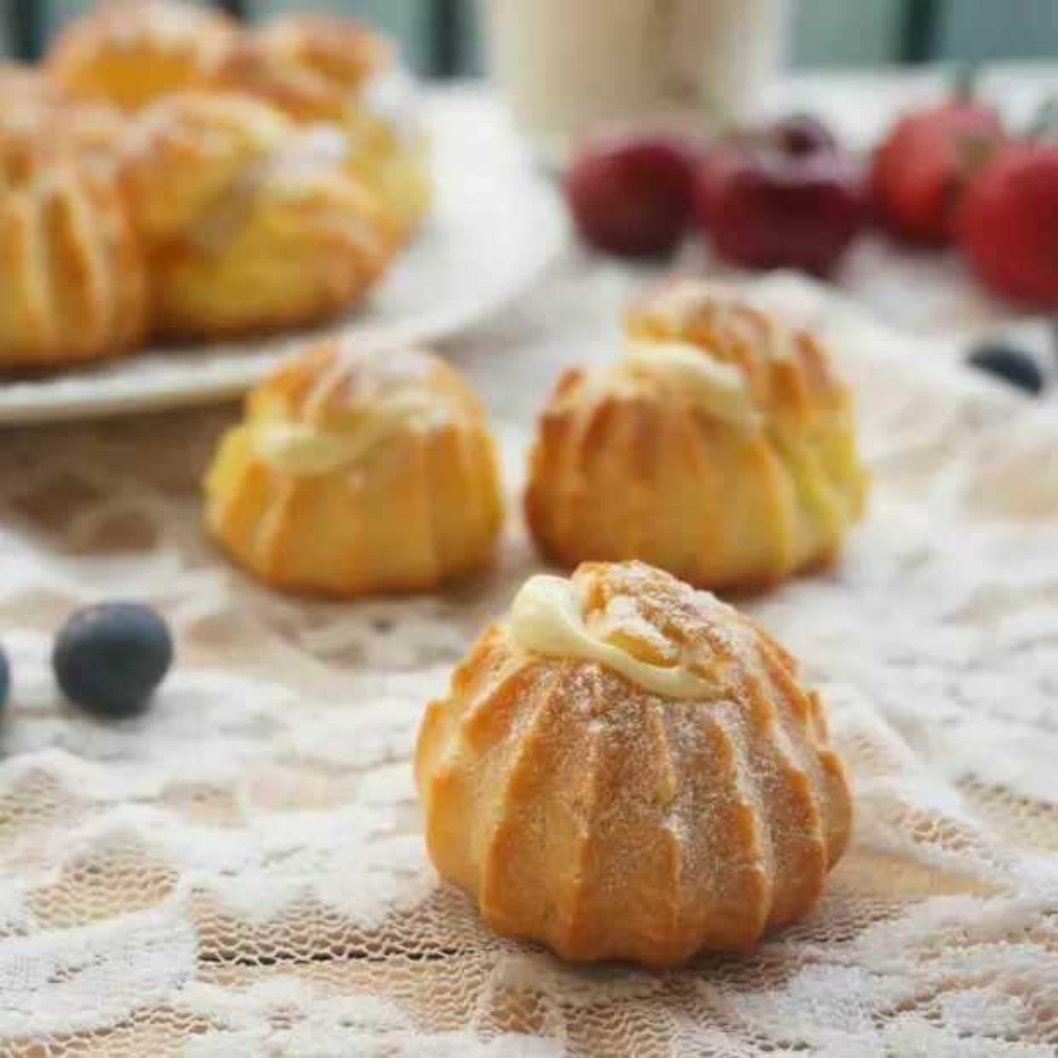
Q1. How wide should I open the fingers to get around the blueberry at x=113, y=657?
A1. 1.5 cm

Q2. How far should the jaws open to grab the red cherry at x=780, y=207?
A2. 2.1 cm

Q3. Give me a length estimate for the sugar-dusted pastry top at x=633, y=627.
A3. 2.6 cm

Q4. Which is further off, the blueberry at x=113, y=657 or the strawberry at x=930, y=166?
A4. the strawberry

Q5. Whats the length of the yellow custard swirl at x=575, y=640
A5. 2.4 cm

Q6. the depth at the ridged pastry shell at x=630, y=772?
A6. 26.4 cm

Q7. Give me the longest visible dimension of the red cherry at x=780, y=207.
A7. 3.0 cm

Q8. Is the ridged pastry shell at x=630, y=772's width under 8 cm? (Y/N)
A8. Y

